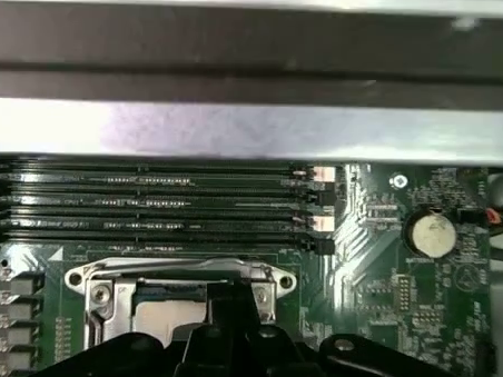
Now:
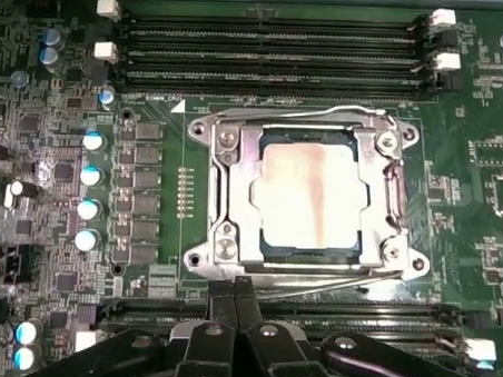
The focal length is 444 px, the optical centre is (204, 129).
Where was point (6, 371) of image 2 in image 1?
out of view
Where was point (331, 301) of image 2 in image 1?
out of view
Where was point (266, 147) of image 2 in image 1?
[139, 305]
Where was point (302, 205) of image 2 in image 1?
hidden
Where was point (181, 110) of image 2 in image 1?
[59, 258]
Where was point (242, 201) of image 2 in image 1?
hidden
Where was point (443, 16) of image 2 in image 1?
[322, 174]
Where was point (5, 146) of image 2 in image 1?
out of view
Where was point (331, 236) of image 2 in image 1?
out of view
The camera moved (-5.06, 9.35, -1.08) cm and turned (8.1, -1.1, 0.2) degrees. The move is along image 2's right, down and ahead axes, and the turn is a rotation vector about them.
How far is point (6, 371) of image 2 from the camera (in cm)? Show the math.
In image 1: out of view, so can't triangulate
Depth: about 17.4 cm
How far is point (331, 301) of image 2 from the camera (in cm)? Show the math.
In image 1: out of view, so can't triangulate
Depth: about 18.0 cm
